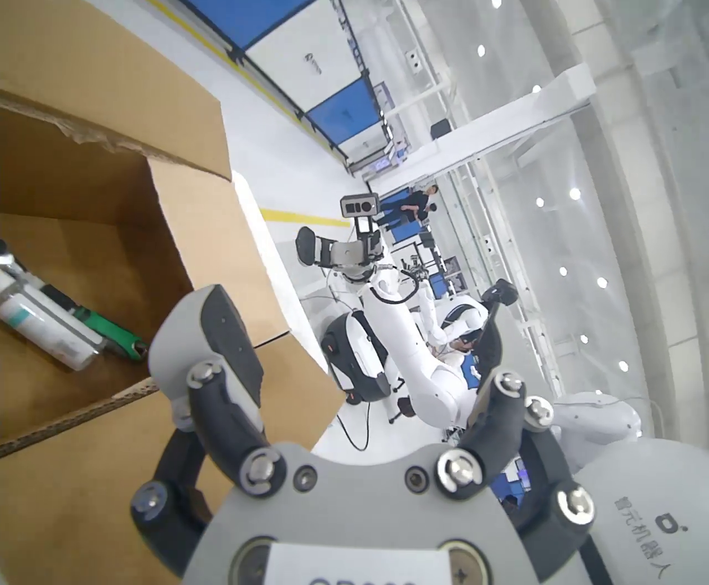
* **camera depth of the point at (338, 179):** 4.55 meters
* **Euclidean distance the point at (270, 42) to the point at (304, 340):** 3.22 meters
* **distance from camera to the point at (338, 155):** 5.11 meters
